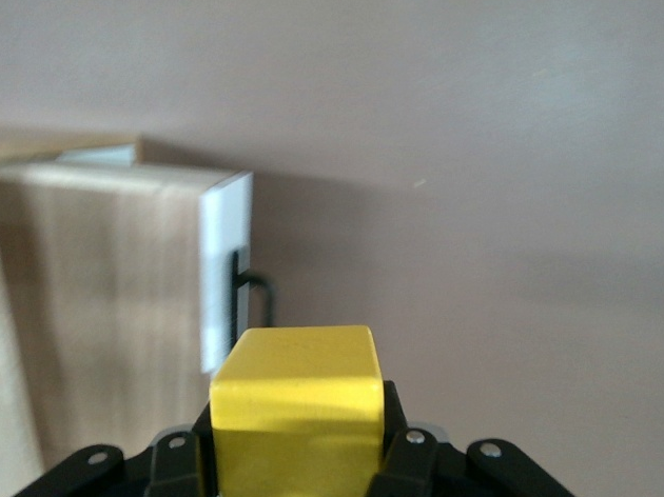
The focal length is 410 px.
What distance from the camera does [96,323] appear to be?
0.385 meters

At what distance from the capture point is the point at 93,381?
16.00 inches

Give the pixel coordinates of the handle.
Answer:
(252, 297)

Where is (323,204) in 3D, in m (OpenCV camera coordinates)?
(-0.010, -0.048, 0.450)

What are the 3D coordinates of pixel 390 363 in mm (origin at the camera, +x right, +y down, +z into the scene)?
(72, 141, 498)

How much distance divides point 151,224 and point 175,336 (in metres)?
0.109

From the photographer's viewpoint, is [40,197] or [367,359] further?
[40,197]

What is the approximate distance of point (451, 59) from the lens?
392 millimetres

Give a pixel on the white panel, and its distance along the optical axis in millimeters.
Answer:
[226,273], 309 millimeters

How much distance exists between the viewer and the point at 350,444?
114 millimetres

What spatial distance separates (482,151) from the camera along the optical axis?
41.3cm

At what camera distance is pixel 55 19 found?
426mm

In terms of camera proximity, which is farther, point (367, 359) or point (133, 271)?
point (133, 271)

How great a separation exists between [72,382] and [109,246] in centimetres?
15.9

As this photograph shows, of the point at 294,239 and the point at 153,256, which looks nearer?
the point at 153,256

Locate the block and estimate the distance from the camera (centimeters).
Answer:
(295, 418), 11.3 centimeters

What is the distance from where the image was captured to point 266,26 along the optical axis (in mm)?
403

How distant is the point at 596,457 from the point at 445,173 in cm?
40.6

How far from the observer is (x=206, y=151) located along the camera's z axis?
1.468 feet

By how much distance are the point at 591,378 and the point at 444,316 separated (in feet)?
0.619
